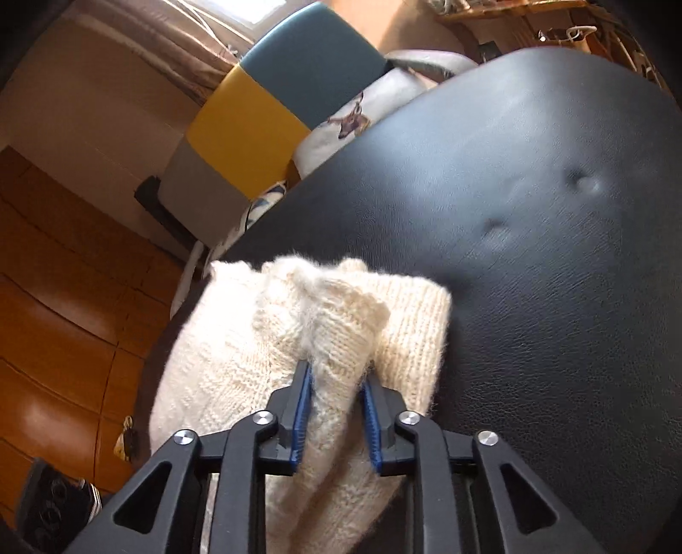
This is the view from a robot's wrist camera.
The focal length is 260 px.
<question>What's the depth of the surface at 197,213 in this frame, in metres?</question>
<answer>~1.135 m.</answer>
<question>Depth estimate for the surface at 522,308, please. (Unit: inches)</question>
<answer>~5.1 in.</answer>
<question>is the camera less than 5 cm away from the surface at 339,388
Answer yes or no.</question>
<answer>No.</answer>
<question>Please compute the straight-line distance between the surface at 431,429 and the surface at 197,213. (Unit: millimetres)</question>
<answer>~1364 mm.</answer>
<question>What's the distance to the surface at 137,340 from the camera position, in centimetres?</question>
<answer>~113.4 cm.</answer>
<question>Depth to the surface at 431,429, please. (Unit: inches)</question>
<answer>~2.8 in.</answer>
